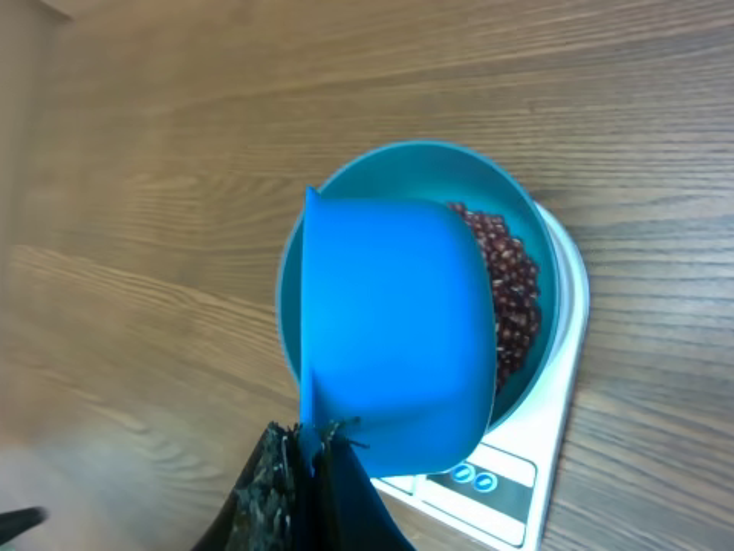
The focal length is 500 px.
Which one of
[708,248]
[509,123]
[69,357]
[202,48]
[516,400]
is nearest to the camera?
[516,400]

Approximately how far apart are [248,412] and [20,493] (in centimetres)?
47.5

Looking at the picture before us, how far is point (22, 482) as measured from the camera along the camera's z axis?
2.152 ft

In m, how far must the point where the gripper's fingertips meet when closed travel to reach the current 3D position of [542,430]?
0.239

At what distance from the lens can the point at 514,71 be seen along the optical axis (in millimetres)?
357

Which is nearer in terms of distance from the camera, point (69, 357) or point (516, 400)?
point (516, 400)

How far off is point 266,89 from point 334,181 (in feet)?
0.800

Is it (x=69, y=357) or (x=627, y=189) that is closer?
(x=627, y=189)

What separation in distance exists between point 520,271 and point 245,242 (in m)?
0.280

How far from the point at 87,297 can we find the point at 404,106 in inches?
19.02

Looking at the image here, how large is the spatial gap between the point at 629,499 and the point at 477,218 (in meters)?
0.179

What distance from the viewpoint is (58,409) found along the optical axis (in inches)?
24.67

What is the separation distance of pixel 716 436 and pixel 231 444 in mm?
363

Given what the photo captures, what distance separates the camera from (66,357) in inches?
24.83

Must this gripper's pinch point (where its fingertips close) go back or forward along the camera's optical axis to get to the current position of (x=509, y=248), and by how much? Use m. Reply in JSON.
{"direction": "forward", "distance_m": 0.198}

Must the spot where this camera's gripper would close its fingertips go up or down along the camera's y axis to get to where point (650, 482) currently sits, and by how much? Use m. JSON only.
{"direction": "down", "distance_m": 0.079}

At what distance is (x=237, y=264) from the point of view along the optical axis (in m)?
0.478

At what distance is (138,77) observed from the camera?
62.3 centimetres

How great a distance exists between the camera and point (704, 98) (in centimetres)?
29.7

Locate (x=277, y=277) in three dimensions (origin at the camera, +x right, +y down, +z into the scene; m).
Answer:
(-0.082, 0.002, 0.449)

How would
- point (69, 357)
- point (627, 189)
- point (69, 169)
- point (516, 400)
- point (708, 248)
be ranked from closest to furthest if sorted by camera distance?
point (516, 400), point (708, 248), point (627, 189), point (69, 357), point (69, 169)

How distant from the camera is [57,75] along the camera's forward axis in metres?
0.752

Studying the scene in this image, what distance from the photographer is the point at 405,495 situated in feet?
1.130

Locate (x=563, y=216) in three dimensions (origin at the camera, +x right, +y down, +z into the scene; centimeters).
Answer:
(12.4, -3.7, 32.8)

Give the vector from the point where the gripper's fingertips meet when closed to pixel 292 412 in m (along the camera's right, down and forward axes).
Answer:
(-0.054, 0.082, 0.324)

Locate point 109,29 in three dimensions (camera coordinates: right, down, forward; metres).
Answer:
(-0.375, -0.358, 0.682)

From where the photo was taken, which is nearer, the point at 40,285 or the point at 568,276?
the point at 568,276
